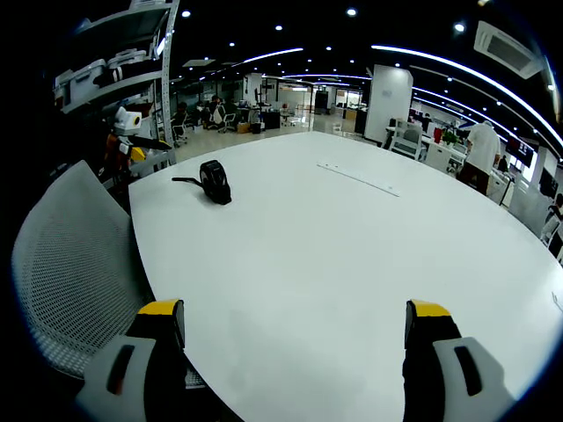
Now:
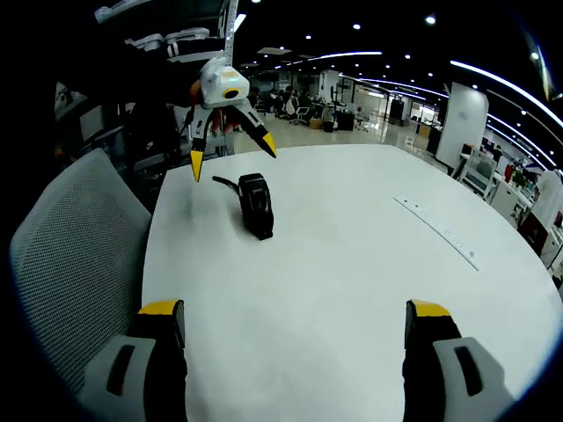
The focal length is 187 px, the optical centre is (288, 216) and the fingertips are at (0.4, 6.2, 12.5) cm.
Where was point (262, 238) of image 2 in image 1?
[224, 203]
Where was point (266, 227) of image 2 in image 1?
[225, 195]
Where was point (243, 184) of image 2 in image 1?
[205, 167]
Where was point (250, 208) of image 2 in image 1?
[213, 184]
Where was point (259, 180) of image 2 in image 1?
[217, 163]
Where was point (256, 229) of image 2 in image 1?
[219, 198]
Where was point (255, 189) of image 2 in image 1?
[215, 168]
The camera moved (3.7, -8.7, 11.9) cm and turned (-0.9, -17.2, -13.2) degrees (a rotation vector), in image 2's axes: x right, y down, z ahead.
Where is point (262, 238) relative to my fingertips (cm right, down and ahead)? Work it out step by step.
Match in image 1: (224, 203)
Lens distortion: small
Corrected for the turn = (224, 203) rotated by (0.9, 17.2, 13.2) degrees = (287, 193)
Shift in y = 193 - 238 = -45 px
Pixels from centre = 193 - 216 = -23 px
Depth = (focal length * move down - pixels from centre * move ahead) / shift = (187 * (-8.7) - (-23) * 11.9) / (-45) = (-1626.9 - (-273.7)) / (-45) = -1353.2 / (-45) = 30.1 cm
Right of the camera = (x - centre x) * depth / focal length = (262 - 288) * 30.1 / 187 = -4.2 cm
Down from the camera = (y - centre y) * depth / focal length = (238 - 216) * 30.1 / 187 = 3.5 cm
From the fingertips = (right, down, depth) - fingertips = (-4.2, 3.5, 30.1) - (0.4, 6.2, 12.5) = (-4.6, -2.7, 17.6) cm
Between the fingers? no
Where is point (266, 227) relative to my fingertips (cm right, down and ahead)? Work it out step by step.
Match in image 1: (225, 195)
Lens distortion: small
Corrected for the turn = (225, 195) rotated by (0.9, 17.2, 13.2) degrees = (289, 186)
Shift in y = 186 - 227 = -41 px
Pixels from centre = 186 - 216 = -30 px
Depth = (focal length * move down - pixels from centre * move ahead) / shift = (187 * (-8.7) - (-30) * 11.9) / (-41) = (-1626.9 - (-357)) / (-41) = -1269.9 / (-41) = 31.0 cm
Right of the camera ≈ -3.8 cm
Down from the camera ≈ 1.8 cm
From the fingertips = (right, down, depth) - fingertips = (-3.8, 1.8, 31.0) - (0.4, 6.2, 12.5) = (-4.2, -4.4, 18.5) cm
Between the fingers? no
